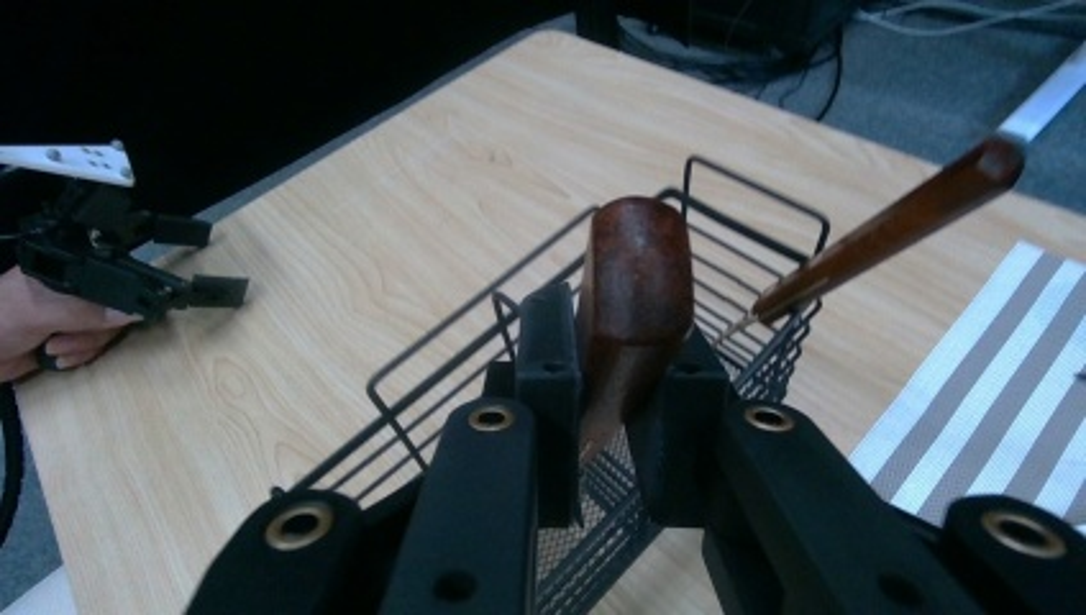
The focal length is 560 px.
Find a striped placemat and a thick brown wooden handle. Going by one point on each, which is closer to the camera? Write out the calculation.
Striped placemat: at (979, 431), depth ≈ 29.0 cm
Thick brown wooden handle: at (982, 172), depth ≈ 12.9 cm
Compare the depths: 12.9 < 29.0
Closer: thick brown wooden handle
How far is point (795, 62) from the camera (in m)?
1.607
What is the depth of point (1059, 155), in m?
1.239
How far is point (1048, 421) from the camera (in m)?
0.288
